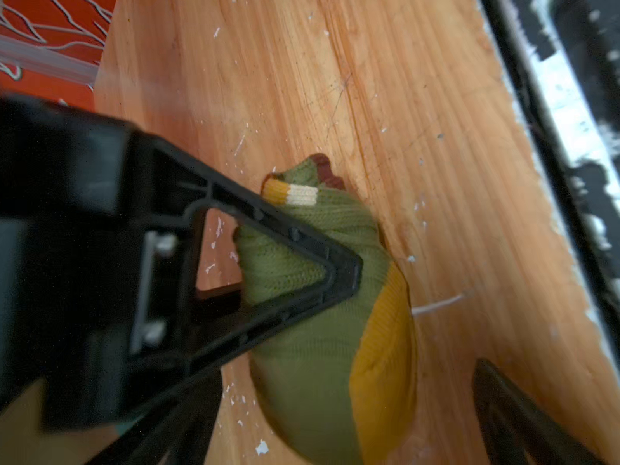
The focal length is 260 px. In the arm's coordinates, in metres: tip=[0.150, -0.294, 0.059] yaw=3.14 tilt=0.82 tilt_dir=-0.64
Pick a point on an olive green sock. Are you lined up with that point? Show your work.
Olive green sock: pixel (319, 330)
Where the gripper would land if it went straight down: (352, 368)
Gap right in the picture ≈ -0.009 m
Gap up in the picture ≈ 0.013 m
Picture right, in the arm's axes = (cos(yaw), sin(yaw)) = (cos(3.14), sin(3.14)) = (-1.000, 0.002)
Picture up, in the arm's axes = (-sin(yaw), cos(yaw)) = (-0.002, -1.000)
Move = gap right · picture right + gap up · picture up = -0.009 · (-1.000, 0.002) + 0.013 · (-0.002, -1.000) = (0.009, -0.013) m
New position = tip + move = (0.150, -0.294) + (0.009, -0.013) = (0.159, -0.307) m
Distance to move = √(0.009² + (-0.013)²) = 0.016 m
Lined up (within 0.02 m)? 0.016 < 0.02, so yes
